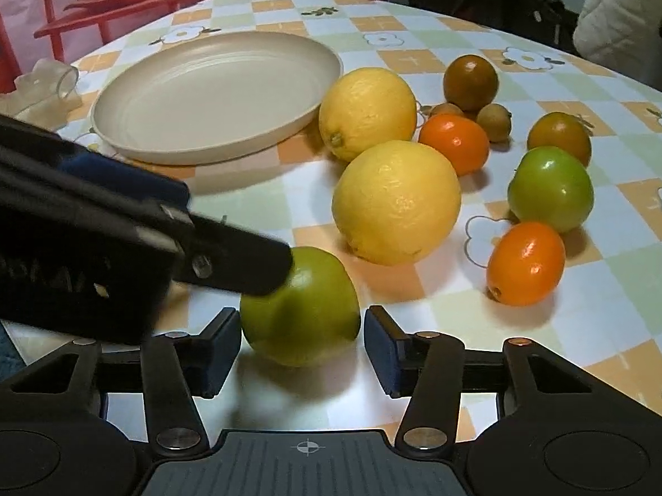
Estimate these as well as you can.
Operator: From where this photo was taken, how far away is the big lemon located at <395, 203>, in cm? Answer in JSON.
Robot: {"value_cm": 17.3}
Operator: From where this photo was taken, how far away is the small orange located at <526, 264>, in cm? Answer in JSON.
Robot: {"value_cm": 16.3}
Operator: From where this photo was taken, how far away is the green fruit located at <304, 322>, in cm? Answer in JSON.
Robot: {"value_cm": 12.7}
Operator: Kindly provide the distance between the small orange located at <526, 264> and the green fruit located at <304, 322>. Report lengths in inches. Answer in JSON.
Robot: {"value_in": 4.0}
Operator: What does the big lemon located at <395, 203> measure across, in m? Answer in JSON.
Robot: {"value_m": 0.059}
